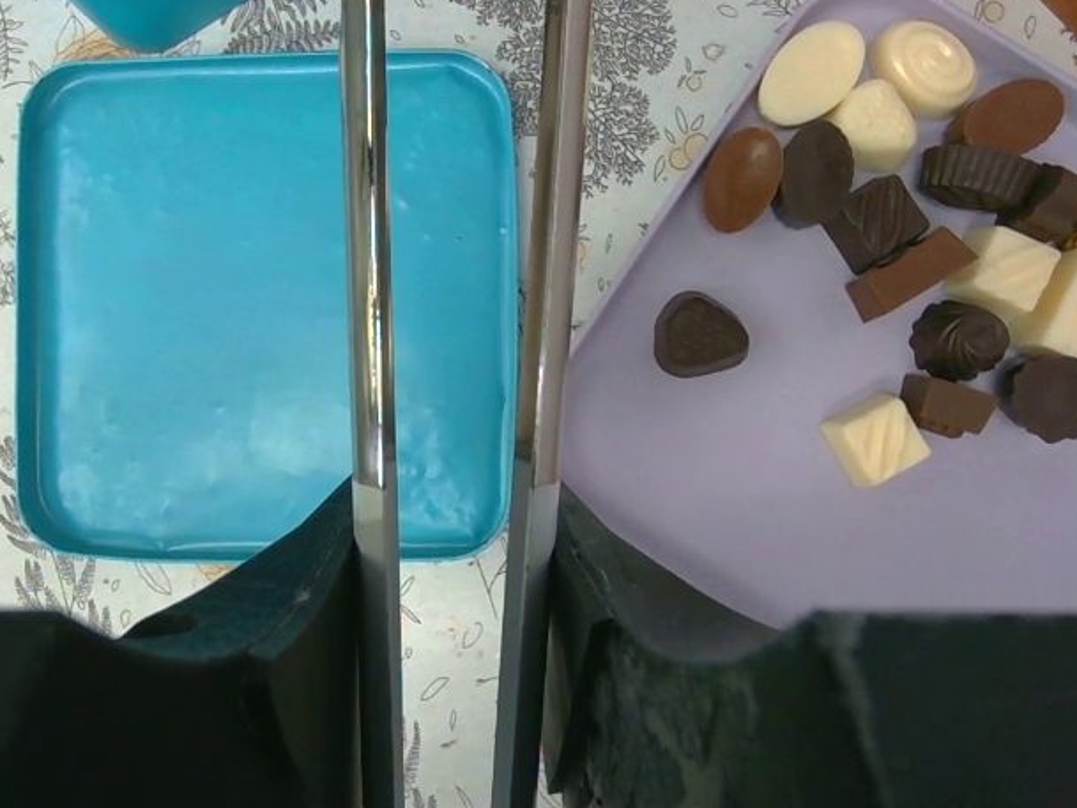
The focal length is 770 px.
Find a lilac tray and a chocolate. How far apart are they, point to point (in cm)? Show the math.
Lilac tray: pixel (1023, 525), depth ≈ 27.0 cm
Chocolate: pixel (961, 335), depth ≈ 25.6 cm
Gap across the image ≈ 7.4 cm
Depth gap = 27.0 - 25.6 = 1.4 cm
Total distance = sqrt(gap across the image^2 + depth gap^2) = sqrt(7.4^2 + 1.4^2) = 7.5 cm
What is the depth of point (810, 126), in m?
0.261
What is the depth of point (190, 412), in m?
0.288
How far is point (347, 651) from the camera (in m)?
0.104
